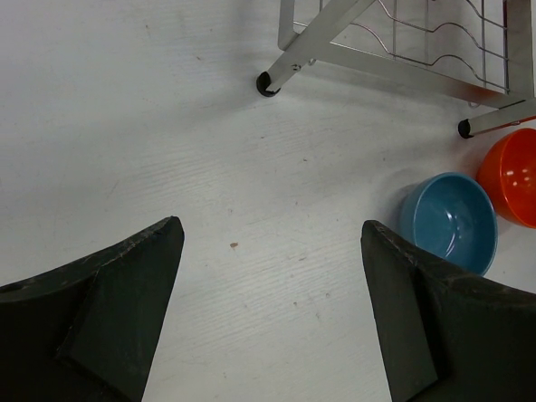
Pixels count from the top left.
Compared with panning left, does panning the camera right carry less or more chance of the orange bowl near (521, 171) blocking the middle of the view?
more
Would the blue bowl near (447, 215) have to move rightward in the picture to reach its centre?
no
